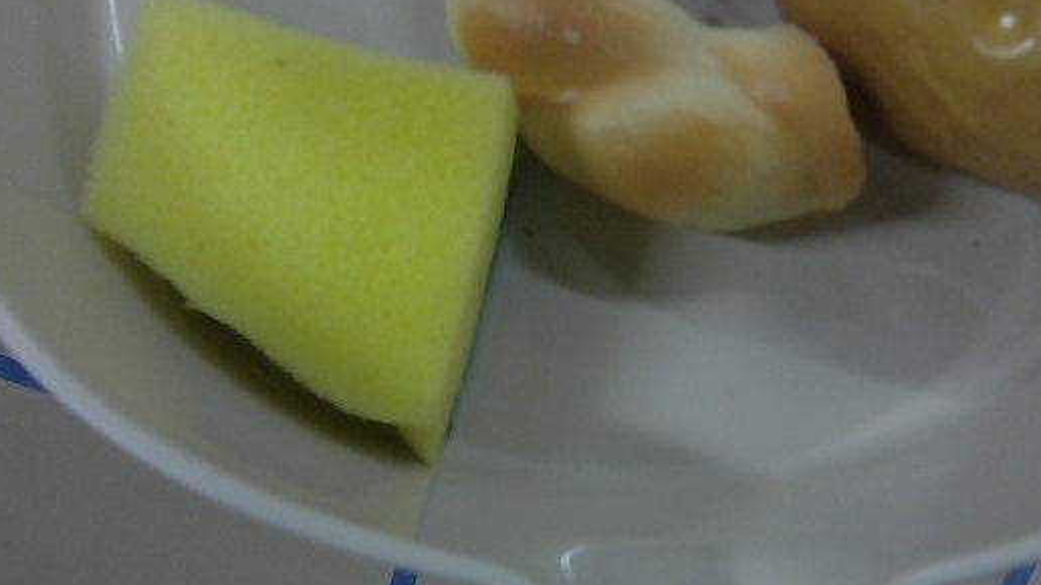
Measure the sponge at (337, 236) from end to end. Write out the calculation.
True span ≈ 6.1 cm
Edge pixels: (90, 172), (487, 275)
Span in pixels = √((487 - 90)² + (275 - 172)²) = 410 px
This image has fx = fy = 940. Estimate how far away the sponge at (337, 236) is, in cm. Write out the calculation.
Distance = focal length × true span / span in pixels = 940 × 6.1 / 410 = 14.0 cm
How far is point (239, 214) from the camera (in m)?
0.14
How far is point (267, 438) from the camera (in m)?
0.14
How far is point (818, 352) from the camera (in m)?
0.18
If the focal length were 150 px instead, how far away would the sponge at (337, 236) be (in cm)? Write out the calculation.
Distance = focal length × true span / span in pixels = 150 × 6.1 / 410 = 2.2 cm
